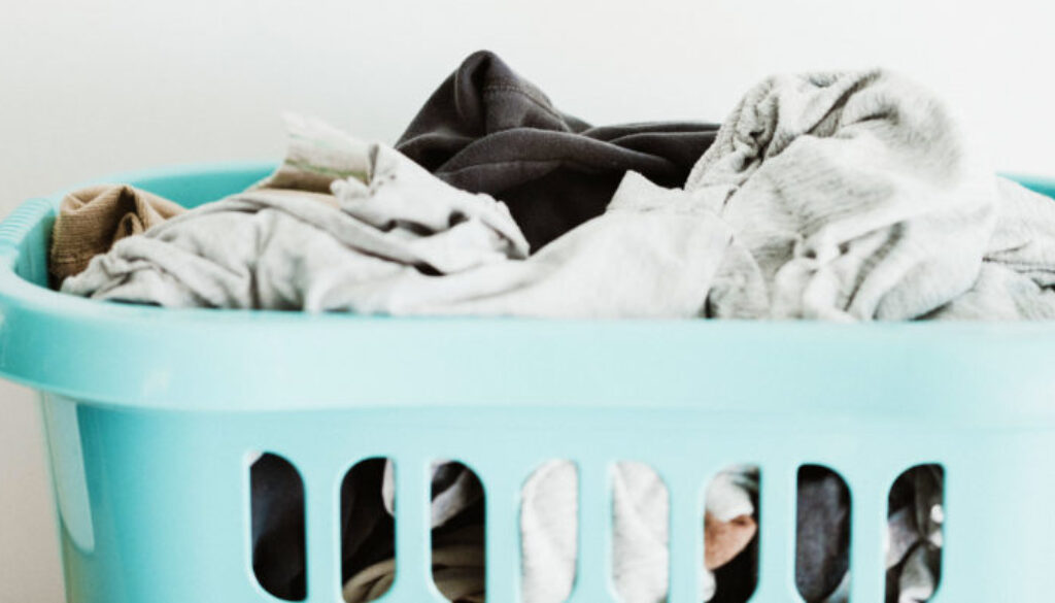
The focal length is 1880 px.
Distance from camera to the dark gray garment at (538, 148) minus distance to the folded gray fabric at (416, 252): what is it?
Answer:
16.5 centimetres
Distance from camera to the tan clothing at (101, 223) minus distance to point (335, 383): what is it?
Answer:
20.0 centimetres
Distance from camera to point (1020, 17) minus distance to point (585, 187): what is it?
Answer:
22.4 centimetres
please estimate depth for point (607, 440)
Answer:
82.1 centimetres
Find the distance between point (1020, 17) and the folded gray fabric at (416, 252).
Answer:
58.9 centimetres
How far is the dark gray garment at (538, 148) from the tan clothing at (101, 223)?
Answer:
23.6 centimetres
